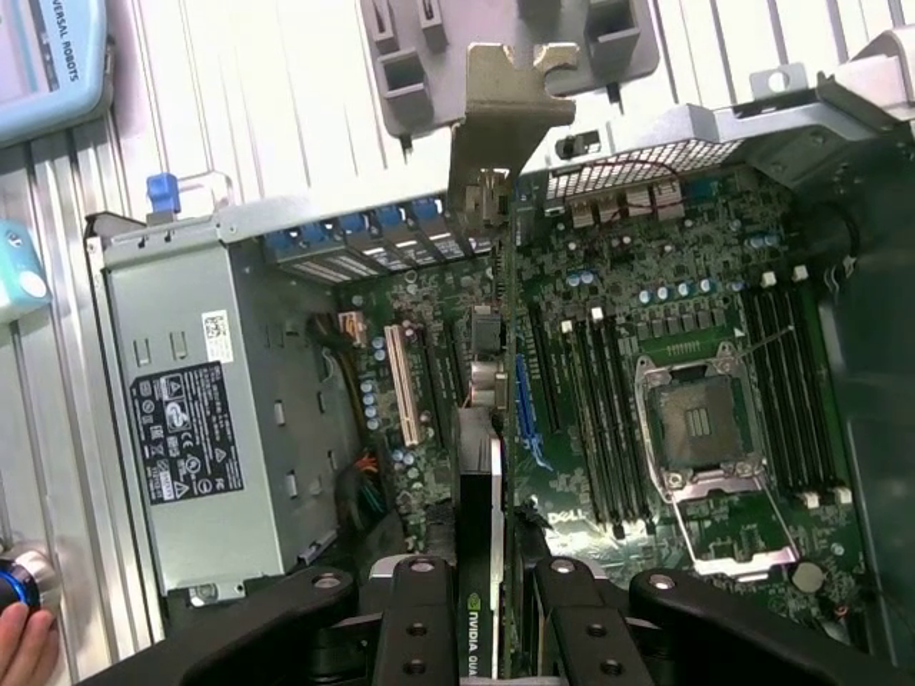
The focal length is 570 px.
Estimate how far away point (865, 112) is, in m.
0.244
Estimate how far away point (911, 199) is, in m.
0.265
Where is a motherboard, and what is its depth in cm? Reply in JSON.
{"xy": [649, 315], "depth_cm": 38.9}
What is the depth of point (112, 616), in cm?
46.0
